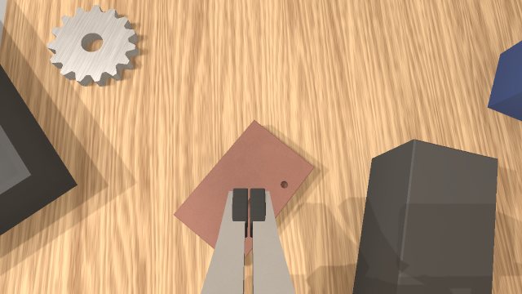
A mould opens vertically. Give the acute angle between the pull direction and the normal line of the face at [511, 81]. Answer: 90°
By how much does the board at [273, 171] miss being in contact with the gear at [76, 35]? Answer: 9.2 centimeters
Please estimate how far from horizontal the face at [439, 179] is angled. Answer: 0°
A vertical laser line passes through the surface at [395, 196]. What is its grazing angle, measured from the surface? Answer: 0°
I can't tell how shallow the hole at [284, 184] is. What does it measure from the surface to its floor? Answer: 0.6 centimeters
